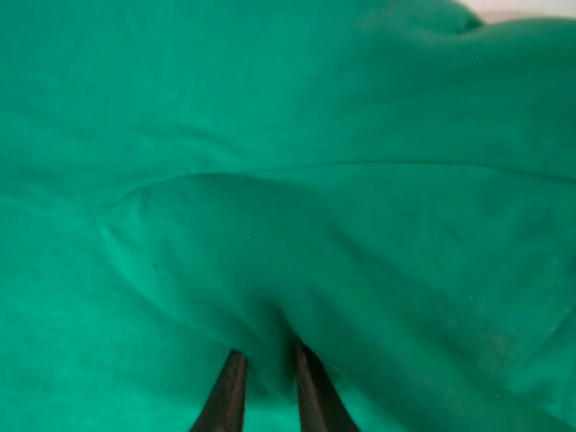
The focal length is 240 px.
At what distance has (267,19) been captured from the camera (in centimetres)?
8.2

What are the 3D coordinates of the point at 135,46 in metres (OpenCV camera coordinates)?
(-0.053, -0.055, 0.079)

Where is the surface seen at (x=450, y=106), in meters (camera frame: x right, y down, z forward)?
(0.059, -0.038, 0.094)

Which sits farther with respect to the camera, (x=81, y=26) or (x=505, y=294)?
(x=505, y=294)

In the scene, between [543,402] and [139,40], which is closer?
[139,40]

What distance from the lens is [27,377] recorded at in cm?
8.4

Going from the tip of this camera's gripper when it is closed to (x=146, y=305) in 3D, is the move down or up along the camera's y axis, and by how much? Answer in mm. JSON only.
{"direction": "up", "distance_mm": 19}

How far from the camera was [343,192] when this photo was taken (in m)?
0.09

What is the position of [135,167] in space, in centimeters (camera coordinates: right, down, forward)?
(-5.3, -1.6, 8.0)

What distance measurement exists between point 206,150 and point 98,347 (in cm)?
7.9

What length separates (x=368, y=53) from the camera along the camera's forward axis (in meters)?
0.09

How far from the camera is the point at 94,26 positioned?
79mm

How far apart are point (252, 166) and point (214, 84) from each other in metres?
0.03

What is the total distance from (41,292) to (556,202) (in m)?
0.20

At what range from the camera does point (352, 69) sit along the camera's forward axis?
0.281 ft

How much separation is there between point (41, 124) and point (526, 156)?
177 mm

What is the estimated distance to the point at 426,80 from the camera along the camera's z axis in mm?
90

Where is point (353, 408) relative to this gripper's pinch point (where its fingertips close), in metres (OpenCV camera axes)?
(0.033, 0.018, 0.000)

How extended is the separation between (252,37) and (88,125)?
63 mm

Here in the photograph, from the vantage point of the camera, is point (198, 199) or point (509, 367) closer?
point (198, 199)

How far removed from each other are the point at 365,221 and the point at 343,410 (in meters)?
0.06

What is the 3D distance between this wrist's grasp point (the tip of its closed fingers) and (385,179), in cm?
7.7

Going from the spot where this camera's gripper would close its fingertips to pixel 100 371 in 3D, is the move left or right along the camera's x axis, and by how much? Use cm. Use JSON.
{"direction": "left", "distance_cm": 6.1}

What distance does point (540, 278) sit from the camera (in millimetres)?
103

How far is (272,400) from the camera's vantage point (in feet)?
0.30
